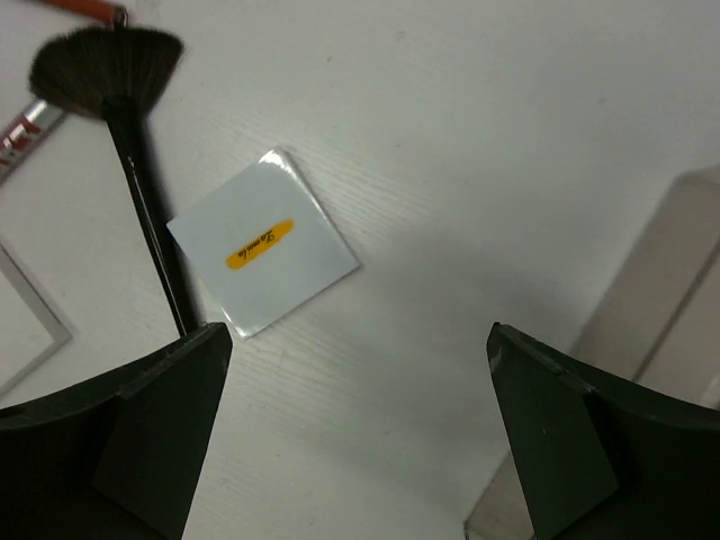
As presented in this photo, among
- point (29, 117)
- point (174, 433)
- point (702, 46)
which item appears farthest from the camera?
point (29, 117)

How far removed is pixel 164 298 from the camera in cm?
24.7

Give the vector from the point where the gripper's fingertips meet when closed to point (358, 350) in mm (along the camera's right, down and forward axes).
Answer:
(1, 24, 91)

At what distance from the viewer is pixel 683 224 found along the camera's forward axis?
0.221m

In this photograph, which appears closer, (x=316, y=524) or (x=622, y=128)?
(x=622, y=128)

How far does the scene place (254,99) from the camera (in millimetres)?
236

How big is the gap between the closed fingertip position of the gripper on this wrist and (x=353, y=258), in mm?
90

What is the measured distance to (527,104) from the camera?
22.5 centimetres

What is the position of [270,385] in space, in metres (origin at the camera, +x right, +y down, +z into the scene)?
(-0.047, 0.065, 0.246)

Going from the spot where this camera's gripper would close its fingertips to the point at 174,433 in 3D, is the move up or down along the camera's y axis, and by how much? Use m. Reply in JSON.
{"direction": "down", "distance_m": 0.019}

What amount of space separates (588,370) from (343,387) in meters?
0.163

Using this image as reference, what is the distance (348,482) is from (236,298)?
11.9 cm

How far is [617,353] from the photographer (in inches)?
8.99

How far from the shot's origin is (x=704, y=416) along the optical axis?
0.223 ft

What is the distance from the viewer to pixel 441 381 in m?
0.238

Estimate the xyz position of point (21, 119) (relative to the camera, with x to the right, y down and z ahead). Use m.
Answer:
(-0.181, -0.081, 0.237)

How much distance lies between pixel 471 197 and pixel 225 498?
21.8 cm

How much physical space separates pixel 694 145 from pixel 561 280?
9.3 centimetres

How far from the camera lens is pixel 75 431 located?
2.76 inches

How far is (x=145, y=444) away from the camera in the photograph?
0.302 feet

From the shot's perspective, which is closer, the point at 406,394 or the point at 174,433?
the point at 174,433

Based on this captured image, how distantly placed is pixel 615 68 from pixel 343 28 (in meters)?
0.140

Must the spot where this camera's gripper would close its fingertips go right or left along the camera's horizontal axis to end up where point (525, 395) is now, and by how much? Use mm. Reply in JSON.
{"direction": "right", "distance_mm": 43}

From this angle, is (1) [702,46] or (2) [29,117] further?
(2) [29,117]

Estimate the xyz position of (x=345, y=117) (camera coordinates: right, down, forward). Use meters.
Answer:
(-0.005, -0.079, 0.233)

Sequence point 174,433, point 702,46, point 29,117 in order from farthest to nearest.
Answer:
point 29,117
point 702,46
point 174,433

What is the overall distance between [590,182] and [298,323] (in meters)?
0.169
